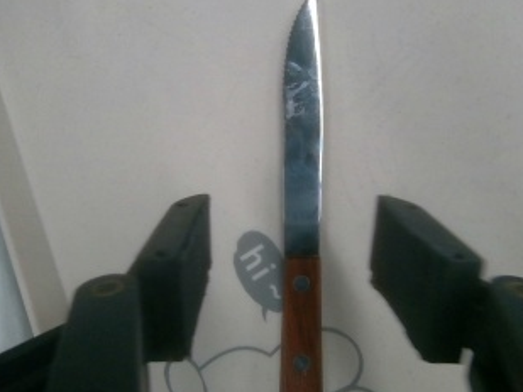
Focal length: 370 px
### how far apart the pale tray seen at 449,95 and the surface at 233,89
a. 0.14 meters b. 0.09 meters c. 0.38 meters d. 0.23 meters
b

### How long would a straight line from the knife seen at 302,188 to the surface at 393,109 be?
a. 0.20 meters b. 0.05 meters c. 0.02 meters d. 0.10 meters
b

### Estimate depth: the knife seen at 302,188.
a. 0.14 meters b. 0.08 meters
a

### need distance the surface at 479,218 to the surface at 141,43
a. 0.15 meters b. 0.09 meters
a

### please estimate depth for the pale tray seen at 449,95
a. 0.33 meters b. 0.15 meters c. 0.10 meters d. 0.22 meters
b

